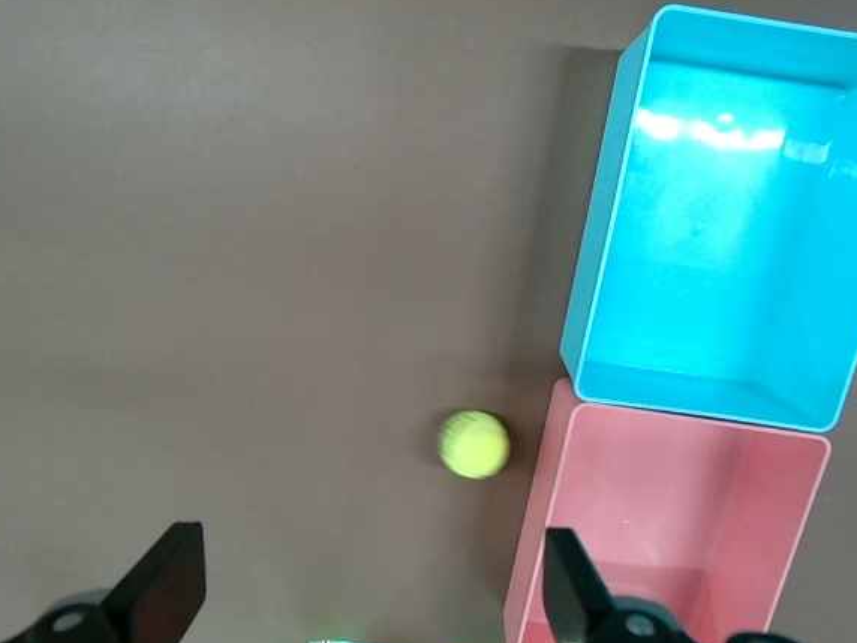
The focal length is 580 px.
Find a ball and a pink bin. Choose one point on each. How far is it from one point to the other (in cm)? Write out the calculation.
Ball: at (471, 444), depth: about 58.7 cm
Pink bin: at (688, 508), depth: about 64.3 cm
Difference across the image: about 26.2 cm
Depth difference = 64.3 - 58.7 = 5.6 cm
Distance = sqrt(difference across the image^2 + depth difference^2) = sqrt(26.2^2 + 5.6^2) = 26.8 cm
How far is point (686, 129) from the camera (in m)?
0.547
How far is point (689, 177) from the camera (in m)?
0.558
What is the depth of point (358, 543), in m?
0.657
